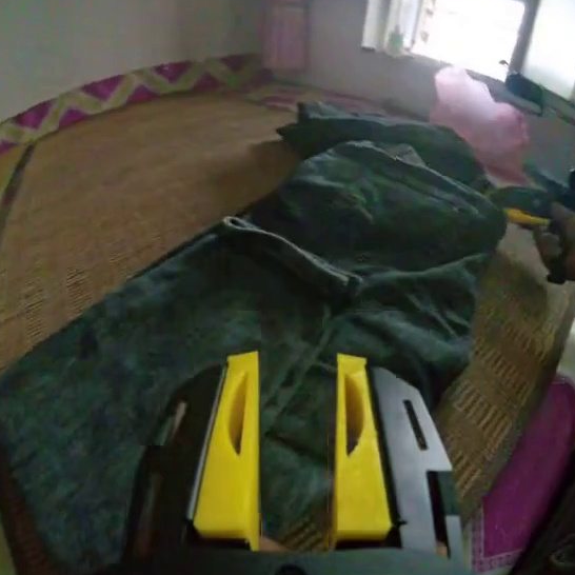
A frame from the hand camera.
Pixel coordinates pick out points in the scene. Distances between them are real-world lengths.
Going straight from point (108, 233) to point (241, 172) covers 0.295 metres.
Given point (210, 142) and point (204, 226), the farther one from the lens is point (210, 142).
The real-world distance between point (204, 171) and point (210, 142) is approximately 0.225 metres.
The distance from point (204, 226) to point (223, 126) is 0.637 metres.
